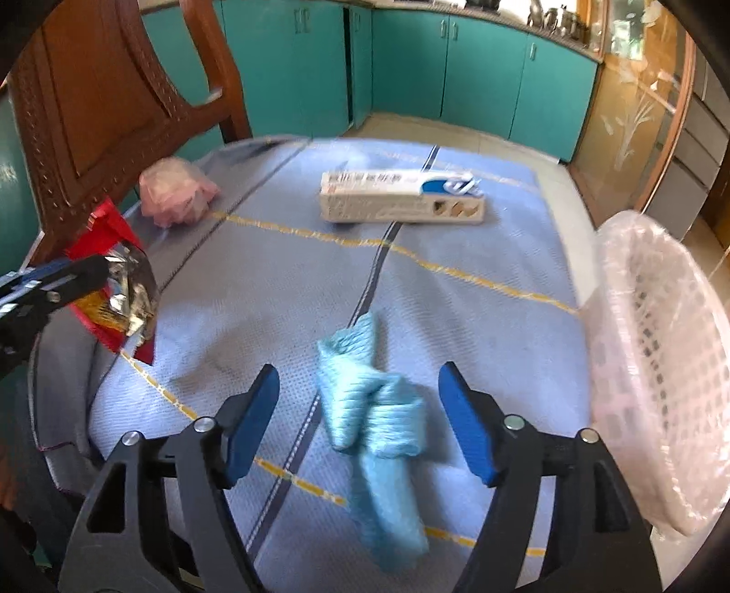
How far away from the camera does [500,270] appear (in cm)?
18.3

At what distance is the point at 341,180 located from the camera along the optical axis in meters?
0.21

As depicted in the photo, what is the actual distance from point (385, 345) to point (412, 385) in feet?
0.09

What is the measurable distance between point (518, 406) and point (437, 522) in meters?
0.07

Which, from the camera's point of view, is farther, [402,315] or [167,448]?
[402,315]

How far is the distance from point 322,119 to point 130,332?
3.909ft

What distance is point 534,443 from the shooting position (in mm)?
60

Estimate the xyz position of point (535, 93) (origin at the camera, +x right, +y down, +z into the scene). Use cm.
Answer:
(94.2, -109.1, 99.2)

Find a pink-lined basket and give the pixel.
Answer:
[656, 364]

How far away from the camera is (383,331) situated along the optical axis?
0.16m

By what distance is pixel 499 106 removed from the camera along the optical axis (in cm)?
115.3

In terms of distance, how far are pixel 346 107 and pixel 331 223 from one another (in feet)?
4.17

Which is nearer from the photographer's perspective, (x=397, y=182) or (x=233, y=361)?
(x=233, y=361)

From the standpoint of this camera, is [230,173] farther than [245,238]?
Yes

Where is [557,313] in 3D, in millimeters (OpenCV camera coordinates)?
(134, 12, 157)

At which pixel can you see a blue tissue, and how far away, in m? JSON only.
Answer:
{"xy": [378, 424], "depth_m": 0.108}

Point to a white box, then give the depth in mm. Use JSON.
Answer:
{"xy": [402, 195], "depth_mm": 201}

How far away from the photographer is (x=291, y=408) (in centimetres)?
13.5

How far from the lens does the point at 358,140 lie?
1.049ft

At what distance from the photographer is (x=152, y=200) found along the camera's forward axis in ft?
0.61
